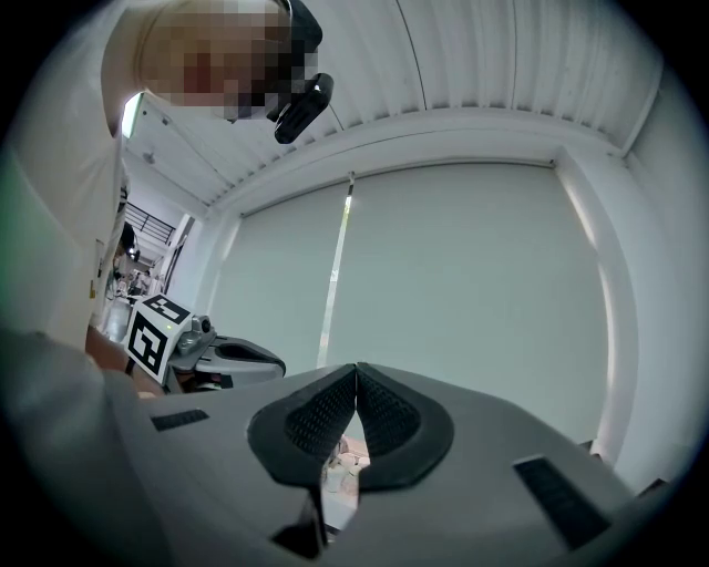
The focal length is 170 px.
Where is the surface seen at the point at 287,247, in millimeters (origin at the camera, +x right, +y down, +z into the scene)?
(-626, -311, 1427)

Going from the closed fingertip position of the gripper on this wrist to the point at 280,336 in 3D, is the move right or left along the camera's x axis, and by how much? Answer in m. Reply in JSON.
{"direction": "left", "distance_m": 0.561}

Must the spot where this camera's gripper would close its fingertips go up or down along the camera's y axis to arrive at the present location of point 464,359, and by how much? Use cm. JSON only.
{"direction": "down", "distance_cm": 33.4}

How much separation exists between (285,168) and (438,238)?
1597mm

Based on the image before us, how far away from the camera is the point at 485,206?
0.880 m

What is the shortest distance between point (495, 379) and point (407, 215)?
43.29 inches

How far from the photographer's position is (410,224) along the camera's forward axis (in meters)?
1.051

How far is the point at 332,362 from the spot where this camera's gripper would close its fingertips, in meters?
0.981

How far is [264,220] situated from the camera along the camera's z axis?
1.754 m

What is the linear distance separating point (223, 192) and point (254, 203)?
0.834m

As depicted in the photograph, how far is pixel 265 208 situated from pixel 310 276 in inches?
53.07

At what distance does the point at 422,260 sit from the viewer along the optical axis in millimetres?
951

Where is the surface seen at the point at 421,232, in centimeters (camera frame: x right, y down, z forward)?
(41.2, -32.0, 100.6)

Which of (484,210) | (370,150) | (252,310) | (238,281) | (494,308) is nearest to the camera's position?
(494,308)

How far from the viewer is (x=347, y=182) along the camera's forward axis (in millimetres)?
1422

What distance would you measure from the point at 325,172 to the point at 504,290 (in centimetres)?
170.0

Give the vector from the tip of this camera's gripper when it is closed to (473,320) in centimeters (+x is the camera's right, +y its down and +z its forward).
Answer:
(60.5, 14.6, 64.0)

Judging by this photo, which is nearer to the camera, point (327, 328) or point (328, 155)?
point (327, 328)

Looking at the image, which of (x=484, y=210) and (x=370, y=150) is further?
(x=370, y=150)

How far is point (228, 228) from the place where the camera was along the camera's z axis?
6.264 feet

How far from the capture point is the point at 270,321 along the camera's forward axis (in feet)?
4.040

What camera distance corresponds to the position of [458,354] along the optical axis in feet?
2.391

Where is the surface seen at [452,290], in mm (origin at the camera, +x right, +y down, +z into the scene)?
(519, 48, 836)

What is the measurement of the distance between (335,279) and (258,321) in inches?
30.89

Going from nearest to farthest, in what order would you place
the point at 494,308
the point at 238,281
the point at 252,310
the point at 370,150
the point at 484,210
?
the point at 494,308 → the point at 484,210 → the point at 370,150 → the point at 252,310 → the point at 238,281

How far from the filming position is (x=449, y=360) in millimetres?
737
